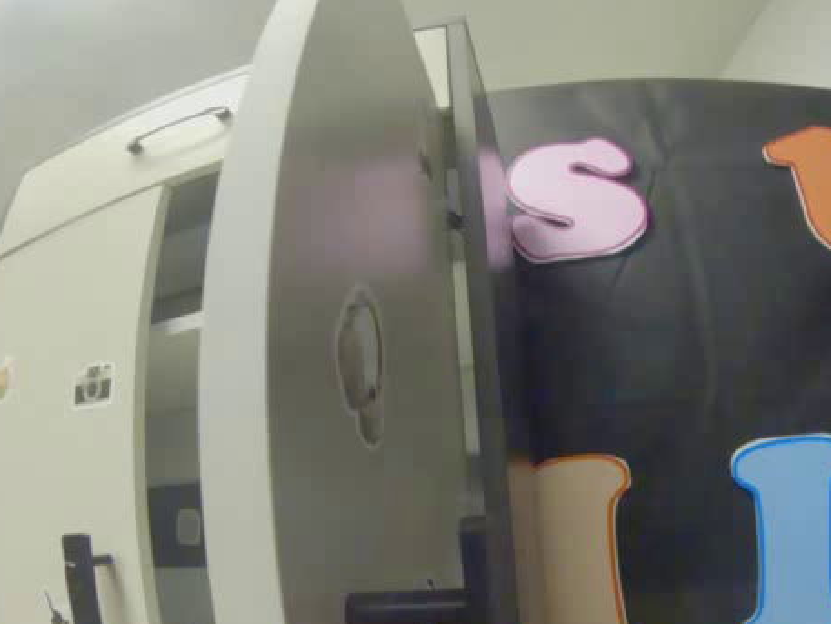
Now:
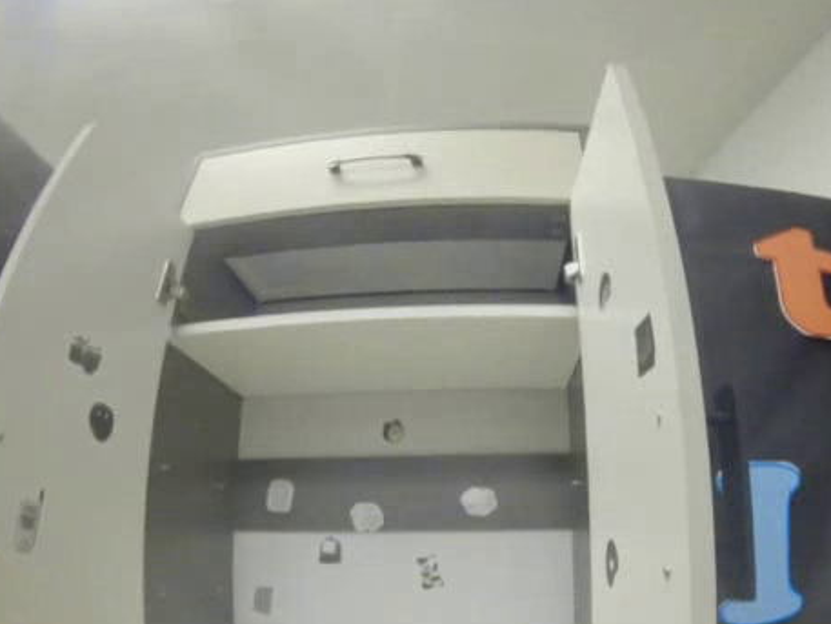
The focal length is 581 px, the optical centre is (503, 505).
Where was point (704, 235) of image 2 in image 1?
[695, 142]
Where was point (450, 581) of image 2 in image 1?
hidden
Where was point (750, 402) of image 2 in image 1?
[773, 354]
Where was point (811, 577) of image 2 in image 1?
out of view
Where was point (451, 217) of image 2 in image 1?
hidden
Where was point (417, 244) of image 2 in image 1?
hidden
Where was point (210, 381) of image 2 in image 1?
hidden
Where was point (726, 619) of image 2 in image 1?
out of view
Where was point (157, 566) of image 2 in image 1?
out of view
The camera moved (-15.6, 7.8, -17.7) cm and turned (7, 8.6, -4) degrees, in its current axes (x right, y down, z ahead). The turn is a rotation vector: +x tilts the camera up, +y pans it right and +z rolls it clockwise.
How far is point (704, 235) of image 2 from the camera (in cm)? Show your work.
Same point in image 1: (695, 142)
Lens distortion: too large to triangulate
Depth by eye ≈ 87.4 cm
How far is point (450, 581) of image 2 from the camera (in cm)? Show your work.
Same point in image 1: hidden, so can't triangulate
Depth by eye ≈ 71.8 cm
